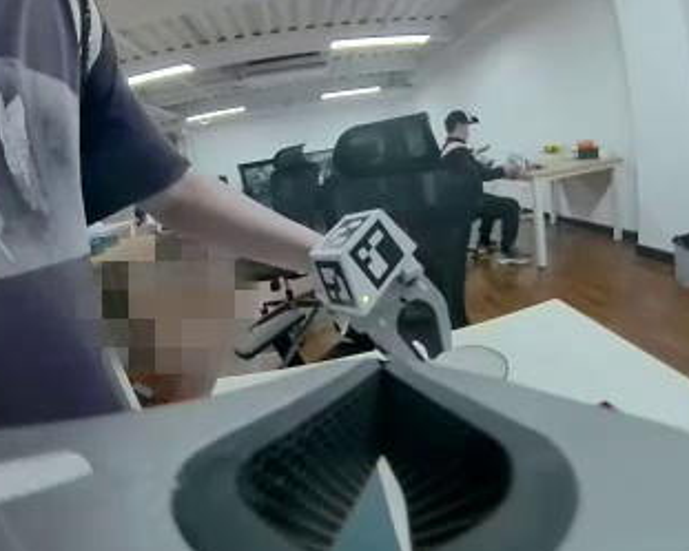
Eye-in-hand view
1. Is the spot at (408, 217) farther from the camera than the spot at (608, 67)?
no
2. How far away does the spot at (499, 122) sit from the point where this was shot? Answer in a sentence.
The camera is 3.53 m from the spot at (499, 122).
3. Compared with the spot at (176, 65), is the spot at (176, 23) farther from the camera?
no
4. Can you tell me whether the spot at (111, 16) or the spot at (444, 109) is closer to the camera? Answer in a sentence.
The spot at (111, 16) is nearer.
